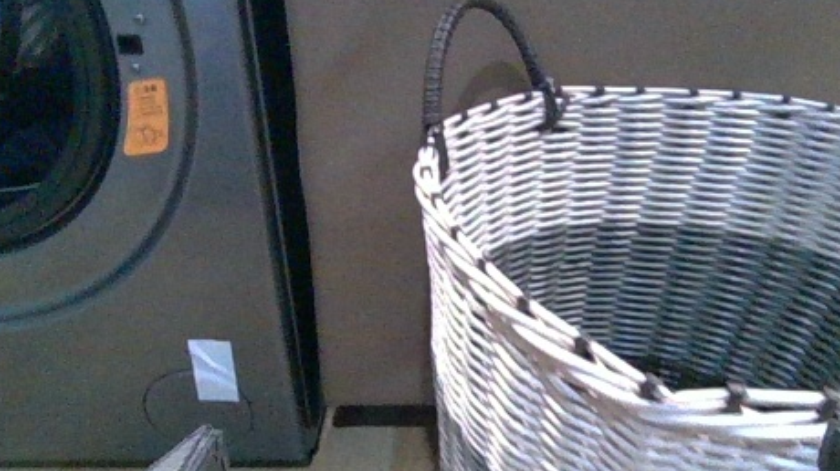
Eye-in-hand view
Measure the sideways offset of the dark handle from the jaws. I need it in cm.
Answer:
Left by 1.2 centimeters
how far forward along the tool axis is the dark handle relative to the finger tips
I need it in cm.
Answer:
Roughly 42.7 centimeters
